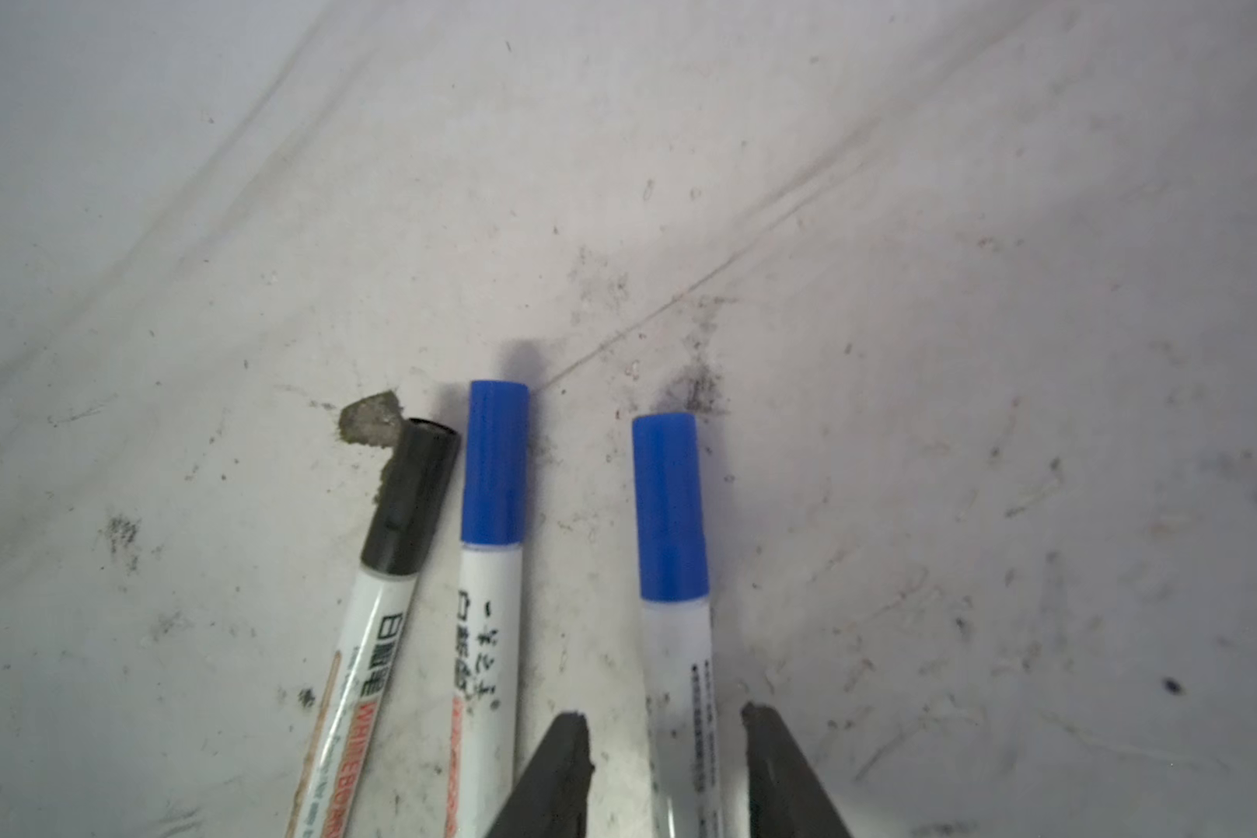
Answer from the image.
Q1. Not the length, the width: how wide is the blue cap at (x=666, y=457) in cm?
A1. 1.3

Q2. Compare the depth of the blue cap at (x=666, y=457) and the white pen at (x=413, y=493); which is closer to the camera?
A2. blue cap

